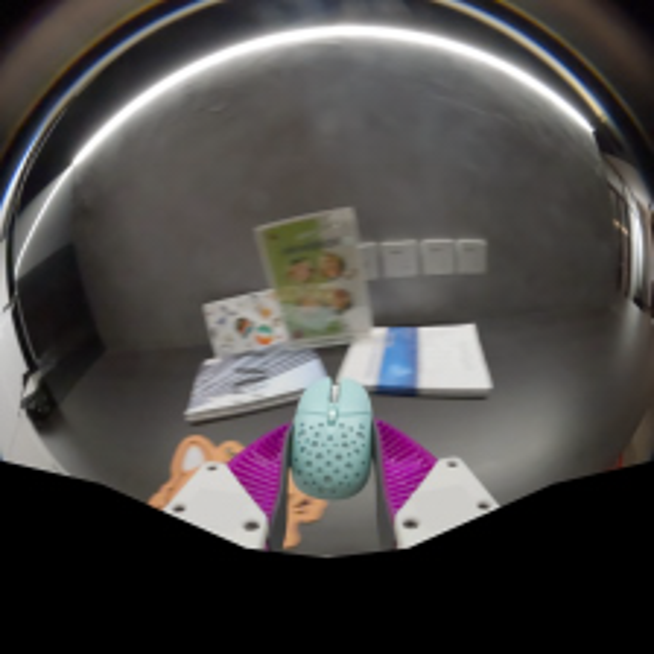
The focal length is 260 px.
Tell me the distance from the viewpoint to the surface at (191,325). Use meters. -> ~0.724 meters.
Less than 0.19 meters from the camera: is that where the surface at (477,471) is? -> No.
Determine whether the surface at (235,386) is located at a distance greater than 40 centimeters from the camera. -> Yes.
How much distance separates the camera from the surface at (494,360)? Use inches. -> ~19.1 inches.
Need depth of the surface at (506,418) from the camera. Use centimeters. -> ~33.9 centimeters.
